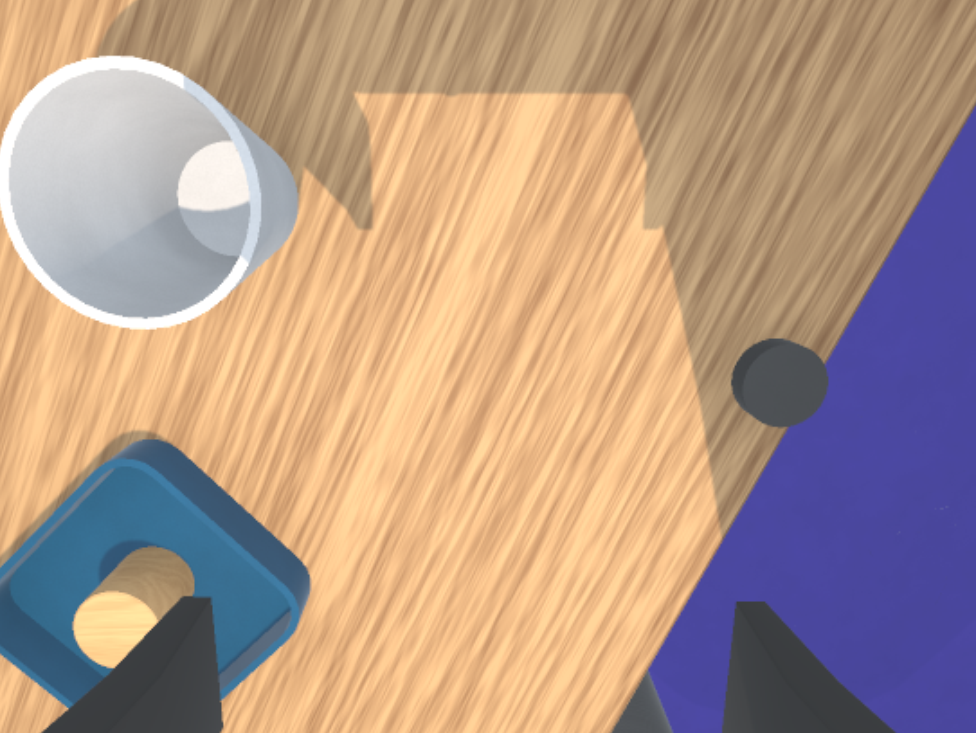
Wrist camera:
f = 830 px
Is the target, pixel column 686, row 74, left or right of where the fingers are?
Options: right | left
Answer:
right
Is the gripper going to be short of the cap at column 780, row 382 even after moving 32 cm in the direction it points?
Options: No | Yes
Answer:
No
Going 15 cm along the direction the fingers point: short of pixel column 721, row 461 still?
Options: No | Yes
Answer:
Yes
